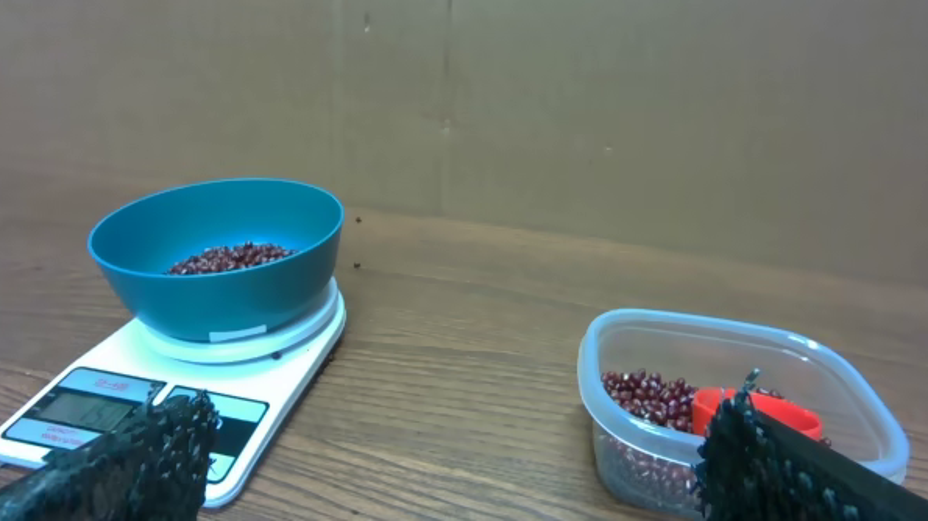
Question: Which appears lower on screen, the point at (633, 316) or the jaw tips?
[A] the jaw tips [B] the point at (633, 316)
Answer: A

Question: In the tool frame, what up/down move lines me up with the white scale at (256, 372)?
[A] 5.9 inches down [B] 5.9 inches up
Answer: A

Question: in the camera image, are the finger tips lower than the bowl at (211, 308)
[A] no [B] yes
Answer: B

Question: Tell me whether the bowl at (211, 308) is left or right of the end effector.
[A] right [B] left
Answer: B

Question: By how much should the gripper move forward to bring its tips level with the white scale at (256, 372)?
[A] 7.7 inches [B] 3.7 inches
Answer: A

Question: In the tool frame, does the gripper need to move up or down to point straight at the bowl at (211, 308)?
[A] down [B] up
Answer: A

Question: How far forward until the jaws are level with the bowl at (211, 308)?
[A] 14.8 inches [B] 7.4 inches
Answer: B

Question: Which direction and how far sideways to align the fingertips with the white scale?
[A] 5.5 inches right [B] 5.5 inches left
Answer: B

